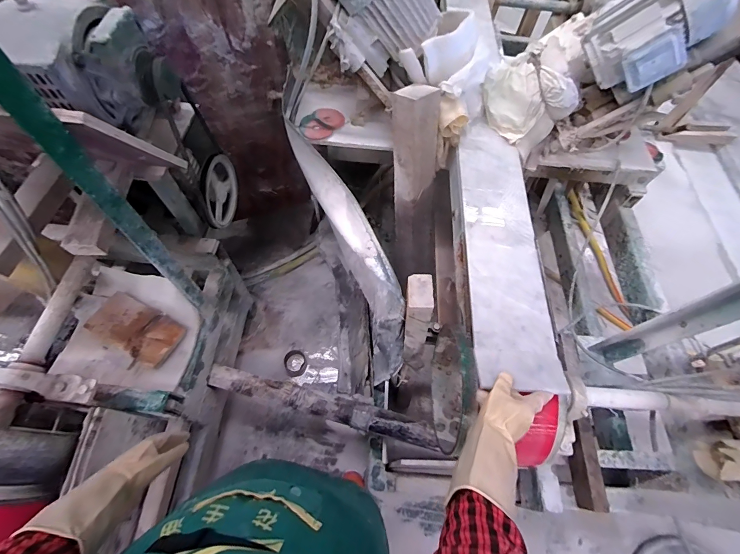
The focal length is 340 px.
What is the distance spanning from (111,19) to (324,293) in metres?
1.025

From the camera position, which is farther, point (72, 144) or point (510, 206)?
point (510, 206)

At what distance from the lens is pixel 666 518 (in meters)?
1.126

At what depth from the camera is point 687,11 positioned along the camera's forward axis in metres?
0.651

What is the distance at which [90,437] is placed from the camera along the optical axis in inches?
25.31

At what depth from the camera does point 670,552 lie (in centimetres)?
109.8

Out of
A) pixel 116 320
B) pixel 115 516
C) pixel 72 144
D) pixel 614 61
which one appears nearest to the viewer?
pixel 115 516

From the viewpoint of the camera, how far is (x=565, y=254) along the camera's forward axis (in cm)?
146.2

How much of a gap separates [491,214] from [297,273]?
36.49 inches

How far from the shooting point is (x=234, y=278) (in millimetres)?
1119

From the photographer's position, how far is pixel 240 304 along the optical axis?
1.201 meters

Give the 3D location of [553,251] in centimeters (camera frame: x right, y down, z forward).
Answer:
(83.0, -11.6, 155.9)

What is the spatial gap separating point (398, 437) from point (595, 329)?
0.851m

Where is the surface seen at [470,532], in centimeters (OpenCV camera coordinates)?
(10.5, 26.7, 36.0)

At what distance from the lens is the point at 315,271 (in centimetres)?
146.4

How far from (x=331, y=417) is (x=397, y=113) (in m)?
0.782

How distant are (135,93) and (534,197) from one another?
153.0cm

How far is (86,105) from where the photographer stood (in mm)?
653

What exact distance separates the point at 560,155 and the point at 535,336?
0.560 metres

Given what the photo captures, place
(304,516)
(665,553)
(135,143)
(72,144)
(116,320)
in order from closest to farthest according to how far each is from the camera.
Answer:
(304,516), (72,144), (135,143), (116,320), (665,553)

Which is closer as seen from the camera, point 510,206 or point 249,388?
point 510,206

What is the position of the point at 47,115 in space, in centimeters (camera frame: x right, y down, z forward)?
(-42.2, -21.2, 45.0)

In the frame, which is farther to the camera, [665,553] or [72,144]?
[665,553]
